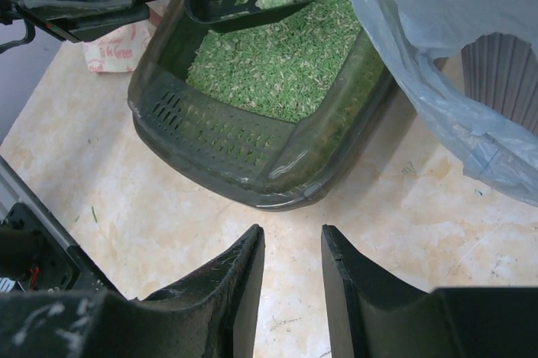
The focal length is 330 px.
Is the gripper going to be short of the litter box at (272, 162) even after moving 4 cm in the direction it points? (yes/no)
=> yes
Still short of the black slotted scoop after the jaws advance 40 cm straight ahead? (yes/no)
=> no
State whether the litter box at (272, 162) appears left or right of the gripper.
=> left
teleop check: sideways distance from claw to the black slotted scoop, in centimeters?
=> left: 5.9 cm
